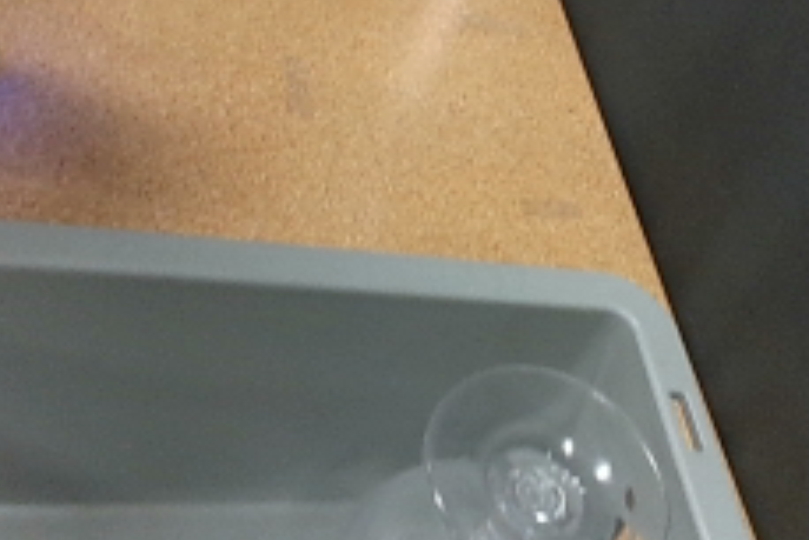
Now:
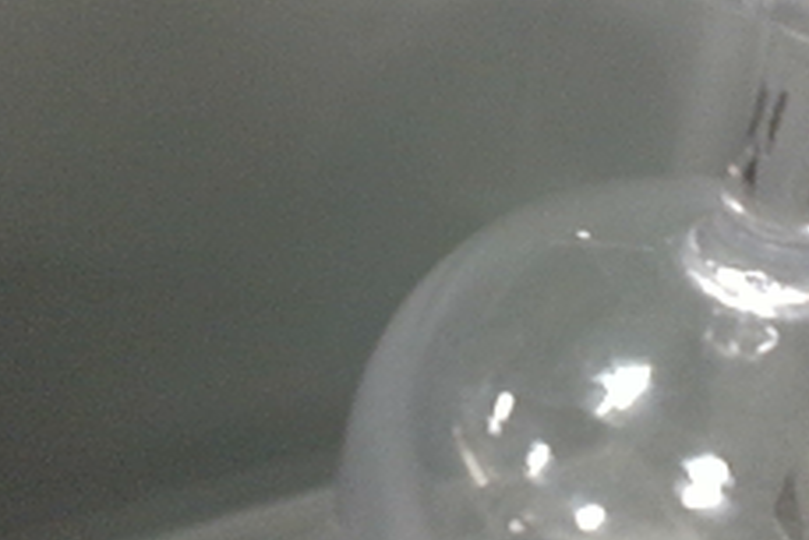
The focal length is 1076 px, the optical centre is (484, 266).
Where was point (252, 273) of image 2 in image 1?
[321, 415]
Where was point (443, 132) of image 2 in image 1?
[428, 383]
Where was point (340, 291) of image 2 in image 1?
[359, 429]
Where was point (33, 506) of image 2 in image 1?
[190, 477]
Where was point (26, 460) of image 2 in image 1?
[195, 460]
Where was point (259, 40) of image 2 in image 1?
[356, 342]
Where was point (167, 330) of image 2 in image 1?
[275, 428]
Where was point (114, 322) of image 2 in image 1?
[254, 421]
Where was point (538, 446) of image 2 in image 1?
out of view
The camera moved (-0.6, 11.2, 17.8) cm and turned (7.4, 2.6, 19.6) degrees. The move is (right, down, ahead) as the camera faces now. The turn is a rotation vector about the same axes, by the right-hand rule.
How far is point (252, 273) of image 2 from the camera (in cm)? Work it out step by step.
Same point in image 1: (321, 415)
Lens distortion: small
With the camera's turn undone = (321, 415) rotated by (-7.4, -2.6, -19.6) degrees = (352, 616)
Disparity in y = 616 - 273 = 343 px
Pixels from centre = 616 - 266 = 350 px
Depth = (focal length * move down - pixels from centre * move ahead) / disparity = (1076 * 11.2 - 350 * 17.8) / 343 = (12051.2 - 6230) / 343 = 5821.2 / 343 = 17.0 cm
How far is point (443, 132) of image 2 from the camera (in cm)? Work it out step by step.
Same point in image 1: (428, 383)
Lens distortion: small
With the camera's turn undone = (428, 383) rotated by (-7.4, -2.6, -19.6) degrees = (446, 545)
Disparity in y = 545 - 132 = 413 px
Pixels from centre = 545 - 266 = 279 px
Depth = (focal length * move down - pixels from centre * move ahead) / disparity = (1076 * 11.2 - 279 * 17.8) / 413 = (12051.2 - 4966.2) / 413 = 7085 / 413 = 17.2 cm
